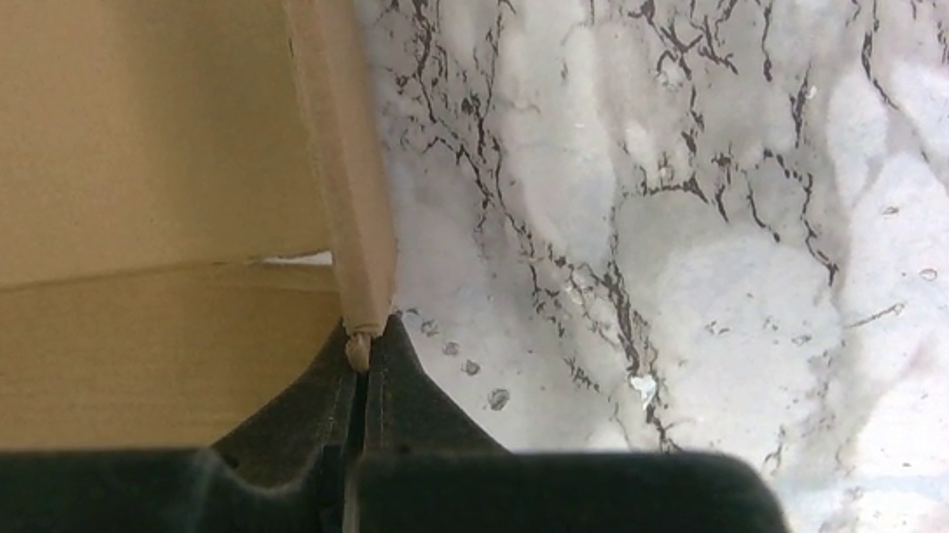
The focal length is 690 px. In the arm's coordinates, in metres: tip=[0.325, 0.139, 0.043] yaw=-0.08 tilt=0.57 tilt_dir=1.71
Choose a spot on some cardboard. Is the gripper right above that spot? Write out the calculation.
Cardboard: pixel (107, 102)
Where the gripper would land: (397, 275)
Offset right in the picture ≈ -0.071 m
Offset up in the picture ≈ 0.046 m
Picture right, in the arm's axes = (cos(yaw), sin(yaw)) = (cos(-0.08), sin(-0.08)) = (0.997, -0.080)
Picture up, in the arm's axes = (-sin(yaw), cos(yaw)) = (0.080, 0.997)
Move = offset right · picture right + offset up · picture up = -0.071 · (0.997, -0.080) + 0.046 · (0.080, 0.997) = (-0.067, 0.052) m
New position = tip + move = (0.325, 0.139) + (-0.067, 0.052) = (0.258, 0.191) m
Distance to move = √((-0.067)² + 0.052²) = 0.085 m
Lined up (within 0.02 m)? 0.085 ≥ 0.02, so no
